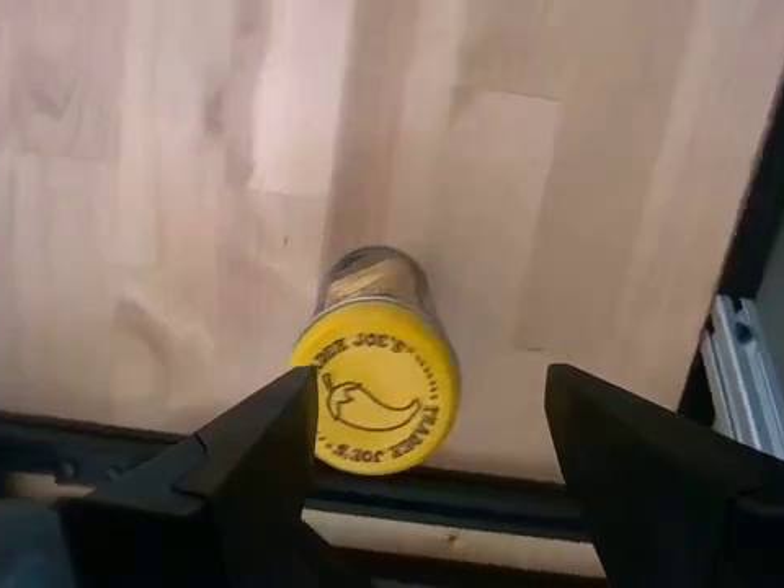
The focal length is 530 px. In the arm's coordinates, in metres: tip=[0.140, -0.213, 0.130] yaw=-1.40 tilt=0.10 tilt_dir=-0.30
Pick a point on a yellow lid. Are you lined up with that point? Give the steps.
Yellow lid: pixel (379, 356)
Where the gripper would land: (408, 341)
Error right in the picture: about -0.008 m
Error up in the picture: about -0.004 m
Picture right, in the arm's axes = (cos(yaw), sin(yaw)) = (cos(-1.40), sin(-1.40)) = (0.170, -0.985)
Picture up, in the arm's axes = (-sin(yaw), cos(yaw)) = (0.985, 0.170)
Move = error right * picture right + error up * picture up = -0.008 * (0.170, -0.985) + (-0.004) * (0.985, 0.170) = (-0.005, 0.007) m
New position = tip + move = (0.140, -0.213) + (-0.005, 0.007) = (0.135, -0.206) m
Length of the move = sqrt((-0.005)^2 + 0.007^2) = 0.009 m
Lined up (within 0.02 m)? 0.009 < 0.02, so yes
